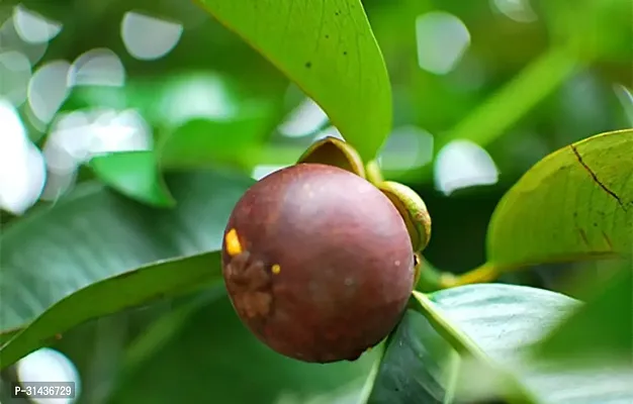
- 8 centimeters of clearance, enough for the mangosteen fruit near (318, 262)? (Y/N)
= Y.
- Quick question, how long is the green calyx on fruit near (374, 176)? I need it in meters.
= 0.045
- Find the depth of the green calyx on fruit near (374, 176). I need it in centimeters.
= 44.2
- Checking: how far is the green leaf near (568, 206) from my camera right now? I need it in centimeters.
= 41.9
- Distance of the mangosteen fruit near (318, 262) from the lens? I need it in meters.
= 0.383
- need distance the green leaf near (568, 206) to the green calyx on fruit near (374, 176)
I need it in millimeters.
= 64
